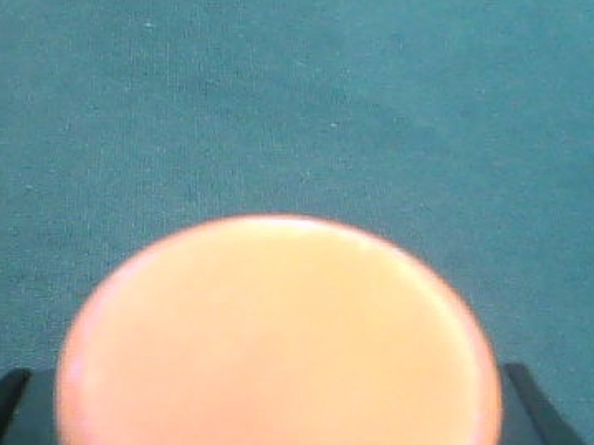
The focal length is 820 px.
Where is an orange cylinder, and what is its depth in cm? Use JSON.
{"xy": [278, 392], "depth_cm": 8.3}
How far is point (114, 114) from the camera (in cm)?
56.0
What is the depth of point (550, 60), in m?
0.62
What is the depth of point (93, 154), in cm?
53.4
